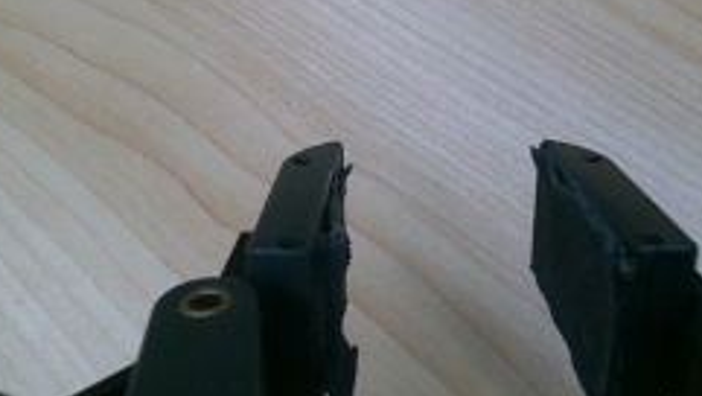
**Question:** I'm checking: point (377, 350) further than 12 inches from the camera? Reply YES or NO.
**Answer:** NO

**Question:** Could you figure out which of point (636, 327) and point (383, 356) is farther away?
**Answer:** point (383, 356)

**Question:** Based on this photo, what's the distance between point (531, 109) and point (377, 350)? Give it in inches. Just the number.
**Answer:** 2.7

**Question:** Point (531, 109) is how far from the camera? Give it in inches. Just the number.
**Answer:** 6.1

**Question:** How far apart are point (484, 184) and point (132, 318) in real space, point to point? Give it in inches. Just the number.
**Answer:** 3.5

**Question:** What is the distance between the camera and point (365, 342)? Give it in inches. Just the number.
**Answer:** 5.6

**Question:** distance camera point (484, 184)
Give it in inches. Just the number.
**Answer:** 5.9

